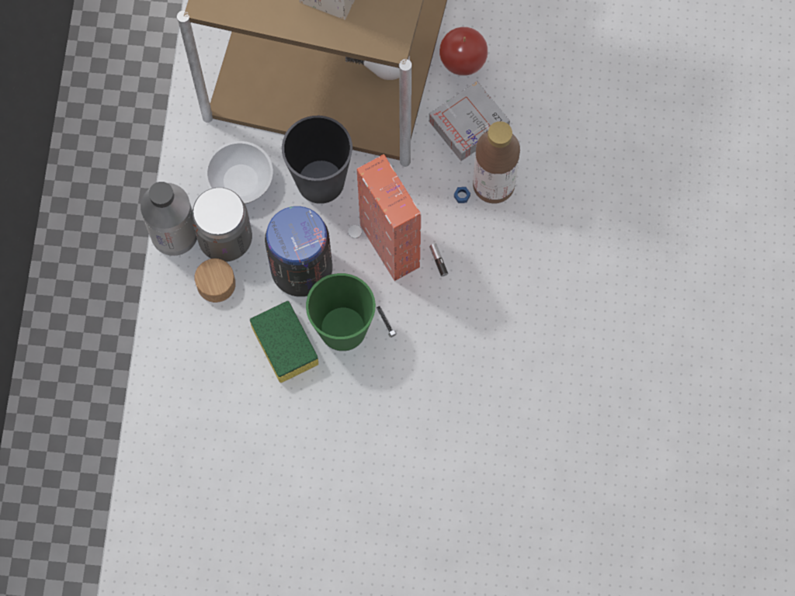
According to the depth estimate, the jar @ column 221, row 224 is 8 feet from the camera.
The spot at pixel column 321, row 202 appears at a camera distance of 8 feet.
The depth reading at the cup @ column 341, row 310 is 8 feet.
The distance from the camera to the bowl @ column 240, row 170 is 8 feet.
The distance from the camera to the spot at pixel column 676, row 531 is 7 feet.
